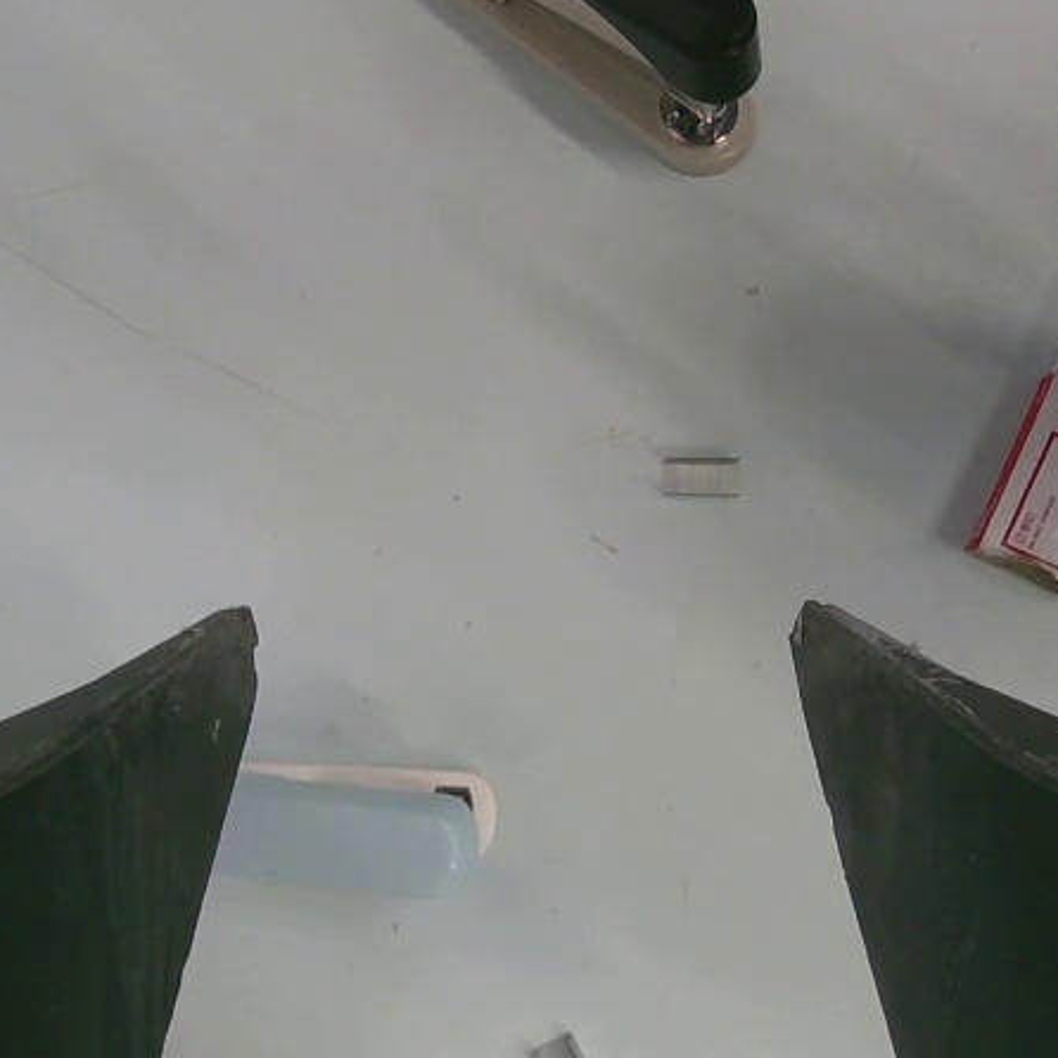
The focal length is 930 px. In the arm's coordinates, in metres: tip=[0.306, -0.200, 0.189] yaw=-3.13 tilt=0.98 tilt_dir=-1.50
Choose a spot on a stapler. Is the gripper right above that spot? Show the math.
Stapler: pixel (596, 15)
Where the gripper would land: (571, 594)
Offset right in the picture ≈ 0.012 m
Offset up in the picture ≈ 0.185 m
Picture right, in the arm's axes = (cos(yaw), sin(yaw)) = (cos(-3.13), sin(-3.13)) = (-1.000, -0.012)
Picture up, in the arm's axes = (-sin(yaw), cos(yaw)) = (0.012, -1.000)
Move = offset right × picture right + offset up × picture up = 0.012 × (-1.000, -0.012) + 0.185 × (0.012, -1.000) = (-0.010, -0.185) m
New position = tip + move = (0.306, -0.200) + (-0.010, -0.185) = (0.296, -0.385) m
Length of the move = √((-0.010)² + (-0.185)²) = 0.185 m
Lined up (within 0.02 m)? 0.185 ≥ 0.02, so no
